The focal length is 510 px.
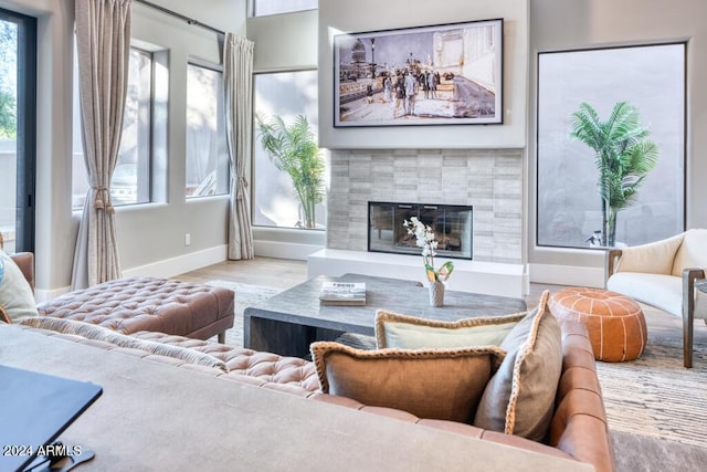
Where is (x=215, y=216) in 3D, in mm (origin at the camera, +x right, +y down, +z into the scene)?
(-1737, -251, 6398)

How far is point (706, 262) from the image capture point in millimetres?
3723

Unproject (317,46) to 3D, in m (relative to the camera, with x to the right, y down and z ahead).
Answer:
(-0.43, -2.26, 6.06)

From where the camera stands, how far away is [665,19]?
16.0 ft

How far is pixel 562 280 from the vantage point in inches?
215

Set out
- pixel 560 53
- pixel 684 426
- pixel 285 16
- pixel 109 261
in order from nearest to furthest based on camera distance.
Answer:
pixel 684 426, pixel 109 261, pixel 560 53, pixel 285 16

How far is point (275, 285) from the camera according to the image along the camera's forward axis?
5219 mm

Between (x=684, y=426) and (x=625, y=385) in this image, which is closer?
(x=684, y=426)

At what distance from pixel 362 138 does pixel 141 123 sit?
2368mm

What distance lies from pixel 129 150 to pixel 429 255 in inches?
147

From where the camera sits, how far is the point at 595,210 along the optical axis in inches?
213

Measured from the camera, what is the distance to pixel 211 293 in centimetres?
308

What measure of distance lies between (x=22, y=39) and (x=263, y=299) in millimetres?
2936

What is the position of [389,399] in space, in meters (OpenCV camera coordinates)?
(0.08, 0.38, 1.17)

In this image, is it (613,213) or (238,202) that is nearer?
(613,213)

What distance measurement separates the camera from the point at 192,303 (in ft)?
9.48

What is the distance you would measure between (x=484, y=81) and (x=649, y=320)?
101 inches

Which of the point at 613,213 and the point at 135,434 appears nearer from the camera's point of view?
the point at 135,434

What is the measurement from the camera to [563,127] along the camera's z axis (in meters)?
5.50

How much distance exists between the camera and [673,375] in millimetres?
3070

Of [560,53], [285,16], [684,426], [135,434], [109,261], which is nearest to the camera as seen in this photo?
[135,434]

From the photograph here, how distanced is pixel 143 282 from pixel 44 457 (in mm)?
2603

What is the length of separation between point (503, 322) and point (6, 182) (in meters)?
4.27
